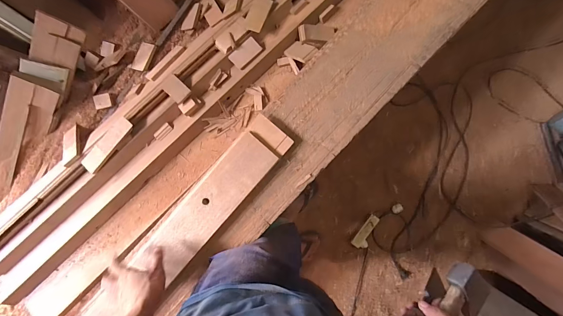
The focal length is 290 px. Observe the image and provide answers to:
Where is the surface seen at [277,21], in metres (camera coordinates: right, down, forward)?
(-0.013, -0.368, 0.766)

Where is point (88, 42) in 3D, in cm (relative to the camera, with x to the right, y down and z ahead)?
(-58.3, -34.8, 83.9)

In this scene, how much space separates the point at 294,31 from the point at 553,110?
49.35 inches

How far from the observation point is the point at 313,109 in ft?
2.18

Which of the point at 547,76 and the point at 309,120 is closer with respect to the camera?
the point at 309,120

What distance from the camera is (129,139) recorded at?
28.31 inches

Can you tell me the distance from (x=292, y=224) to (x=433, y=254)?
80.1 centimetres

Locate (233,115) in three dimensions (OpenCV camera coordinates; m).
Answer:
(-0.127, -0.111, 0.739)

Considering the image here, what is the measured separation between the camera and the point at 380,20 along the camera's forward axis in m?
0.66

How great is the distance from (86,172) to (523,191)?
5.283ft

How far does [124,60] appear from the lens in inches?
31.88

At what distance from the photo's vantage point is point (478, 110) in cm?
129.2

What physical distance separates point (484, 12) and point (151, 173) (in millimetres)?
1406

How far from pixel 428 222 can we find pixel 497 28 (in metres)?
0.86

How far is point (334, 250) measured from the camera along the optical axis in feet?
4.26

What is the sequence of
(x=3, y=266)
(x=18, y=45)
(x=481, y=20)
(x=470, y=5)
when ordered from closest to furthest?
(x=470, y=5) < (x=3, y=266) < (x=18, y=45) < (x=481, y=20)

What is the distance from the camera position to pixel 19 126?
0.79 m

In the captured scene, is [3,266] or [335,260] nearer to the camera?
[3,266]

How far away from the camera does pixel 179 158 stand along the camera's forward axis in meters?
0.73

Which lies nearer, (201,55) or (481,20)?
(201,55)

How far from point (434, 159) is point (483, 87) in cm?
39.1

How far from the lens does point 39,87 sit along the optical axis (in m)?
0.73

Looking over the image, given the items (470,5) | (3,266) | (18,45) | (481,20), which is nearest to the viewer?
(470,5)
